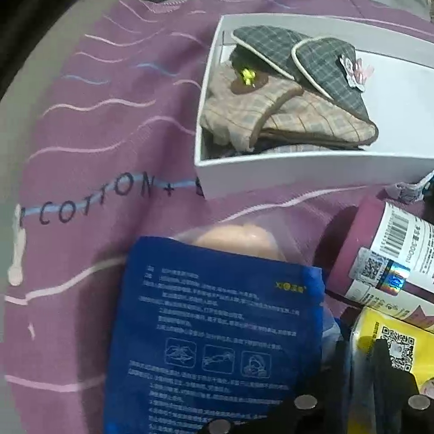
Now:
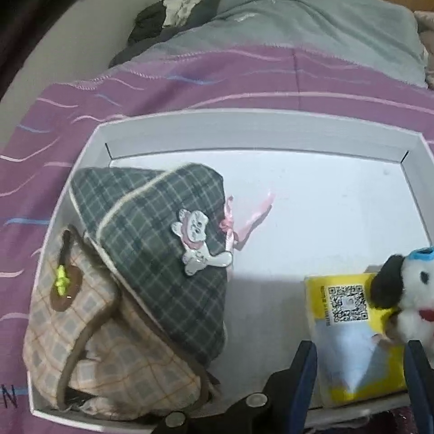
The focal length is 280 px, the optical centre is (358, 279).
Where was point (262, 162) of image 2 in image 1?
hidden
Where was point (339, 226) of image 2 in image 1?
[408, 94]
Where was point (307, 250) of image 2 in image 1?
[394, 102]
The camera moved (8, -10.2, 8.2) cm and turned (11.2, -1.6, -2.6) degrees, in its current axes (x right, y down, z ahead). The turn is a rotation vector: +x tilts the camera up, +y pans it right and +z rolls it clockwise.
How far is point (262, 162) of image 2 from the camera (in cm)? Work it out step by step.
In image 1: hidden, so can't triangulate
Depth by eye ~ 18.7 cm
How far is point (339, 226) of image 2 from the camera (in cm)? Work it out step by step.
In image 1: (408, 94)
Lens distortion: too large to triangulate
Depth by eye ~ 18.7 cm
